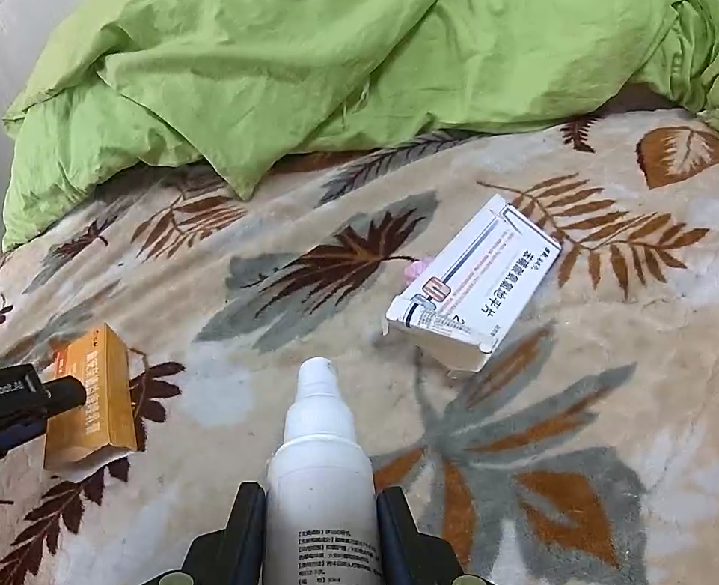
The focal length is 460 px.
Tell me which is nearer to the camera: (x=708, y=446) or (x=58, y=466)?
(x=708, y=446)

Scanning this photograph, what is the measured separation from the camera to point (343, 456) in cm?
11.0

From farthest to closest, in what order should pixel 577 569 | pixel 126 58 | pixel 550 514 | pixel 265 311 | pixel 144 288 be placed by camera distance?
pixel 126 58 > pixel 144 288 > pixel 265 311 > pixel 550 514 > pixel 577 569

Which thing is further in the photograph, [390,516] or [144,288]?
[144,288]

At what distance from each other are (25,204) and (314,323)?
0.533m

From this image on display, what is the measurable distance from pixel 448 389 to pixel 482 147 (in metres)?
0.277

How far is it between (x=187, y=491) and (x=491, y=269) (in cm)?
18.8

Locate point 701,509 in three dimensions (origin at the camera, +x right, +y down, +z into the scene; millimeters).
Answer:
(137, 74, 127)

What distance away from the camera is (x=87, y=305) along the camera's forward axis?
35.7 centimetres

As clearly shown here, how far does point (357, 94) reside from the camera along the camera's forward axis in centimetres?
43.5

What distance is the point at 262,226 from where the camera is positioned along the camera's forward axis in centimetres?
37.1

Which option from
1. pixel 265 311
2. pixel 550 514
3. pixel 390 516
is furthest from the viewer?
pixel 265 311

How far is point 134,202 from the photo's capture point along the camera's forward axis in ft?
1.604

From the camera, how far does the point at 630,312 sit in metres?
0.213

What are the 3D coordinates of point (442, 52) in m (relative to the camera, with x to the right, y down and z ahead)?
(0.090, -0.253, 0.431)

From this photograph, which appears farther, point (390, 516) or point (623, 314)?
point (623, 314)

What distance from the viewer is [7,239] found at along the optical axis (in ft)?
1.823

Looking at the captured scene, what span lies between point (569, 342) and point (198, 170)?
0.437 m

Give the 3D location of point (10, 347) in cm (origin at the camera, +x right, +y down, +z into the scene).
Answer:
(-33.7, 3.8, 35.1)

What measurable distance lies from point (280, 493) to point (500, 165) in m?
0.341

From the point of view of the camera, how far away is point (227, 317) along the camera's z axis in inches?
11.28

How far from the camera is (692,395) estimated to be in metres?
0.166

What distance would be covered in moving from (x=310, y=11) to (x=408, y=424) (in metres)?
0.407
